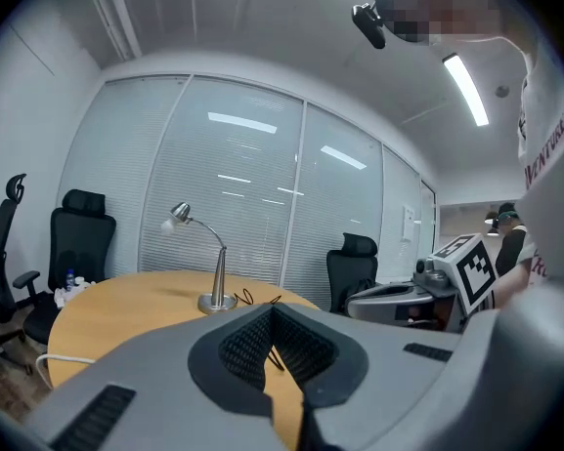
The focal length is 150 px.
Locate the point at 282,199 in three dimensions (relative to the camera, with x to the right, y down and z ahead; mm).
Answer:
(1, -198, 1114)

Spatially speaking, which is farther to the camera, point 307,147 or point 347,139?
point 347,139

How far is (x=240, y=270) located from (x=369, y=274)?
40.05 inches

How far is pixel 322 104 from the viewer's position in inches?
49.11

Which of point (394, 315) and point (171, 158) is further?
point (171, 158)

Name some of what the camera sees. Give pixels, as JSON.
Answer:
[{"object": "lamp", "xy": [216, 268]}]

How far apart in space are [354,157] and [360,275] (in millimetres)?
1137

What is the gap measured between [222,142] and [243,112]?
0.337m

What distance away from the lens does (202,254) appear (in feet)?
3.029

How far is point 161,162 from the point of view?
83.0cm

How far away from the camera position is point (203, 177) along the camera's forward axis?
0.934 metres

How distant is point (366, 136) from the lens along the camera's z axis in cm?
145.8

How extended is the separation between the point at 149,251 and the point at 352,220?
1696 mm

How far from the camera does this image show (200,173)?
0.927 metres

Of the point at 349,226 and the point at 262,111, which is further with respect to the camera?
the point at 349,226

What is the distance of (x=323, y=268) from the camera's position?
121.8 centimetres

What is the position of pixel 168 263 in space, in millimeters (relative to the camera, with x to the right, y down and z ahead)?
(-787, 259, 841)

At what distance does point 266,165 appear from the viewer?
42.48 inches
